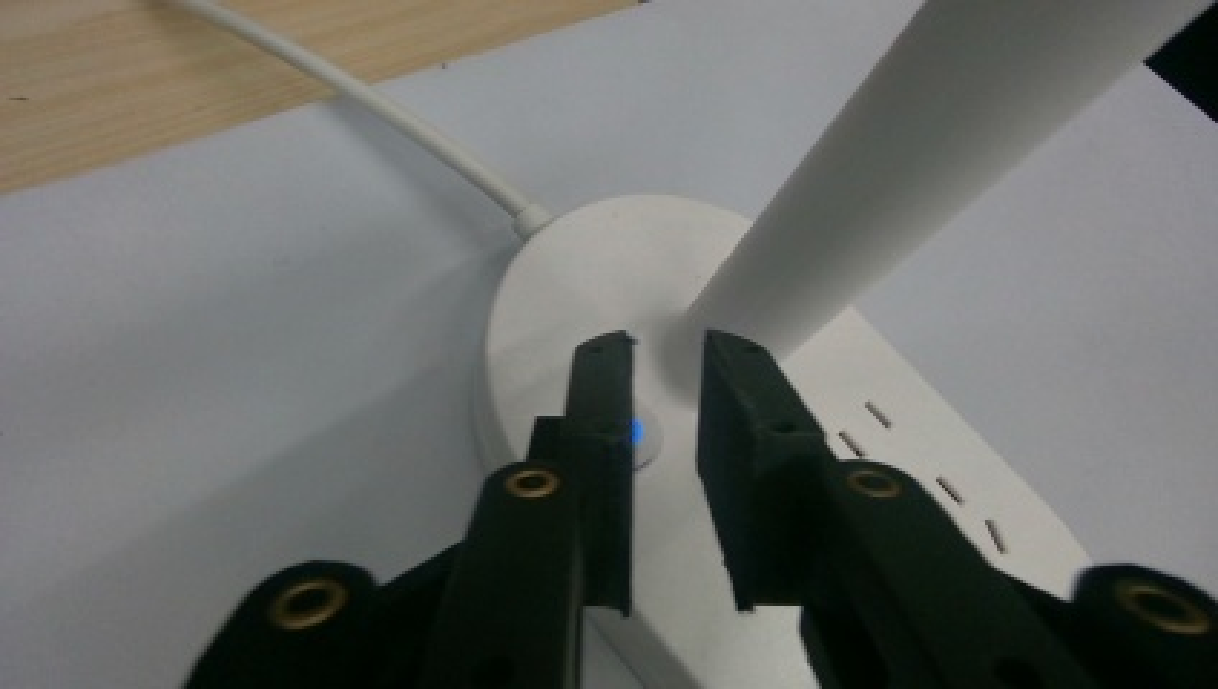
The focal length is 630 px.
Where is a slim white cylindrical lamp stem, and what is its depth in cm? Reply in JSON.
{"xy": [995, 64], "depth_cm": 6.6}
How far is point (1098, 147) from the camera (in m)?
0.304
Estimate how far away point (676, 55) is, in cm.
24.2
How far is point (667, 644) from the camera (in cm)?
11.7
